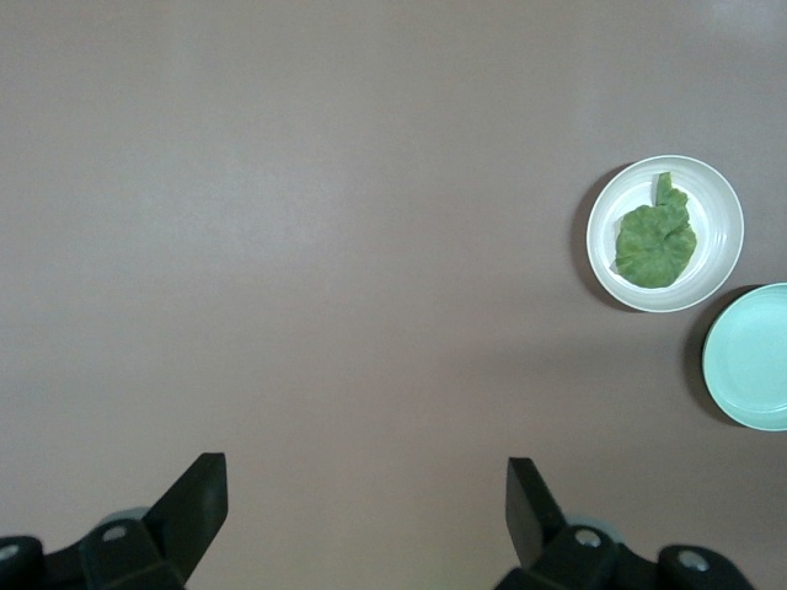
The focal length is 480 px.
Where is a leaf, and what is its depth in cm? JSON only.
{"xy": [657, 240], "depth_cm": 60.8}
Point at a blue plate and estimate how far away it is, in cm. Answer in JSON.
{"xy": [744, 355], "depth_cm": 62.9}
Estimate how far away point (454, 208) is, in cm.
62.4
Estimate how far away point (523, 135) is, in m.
0.612
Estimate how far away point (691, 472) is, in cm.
66.2
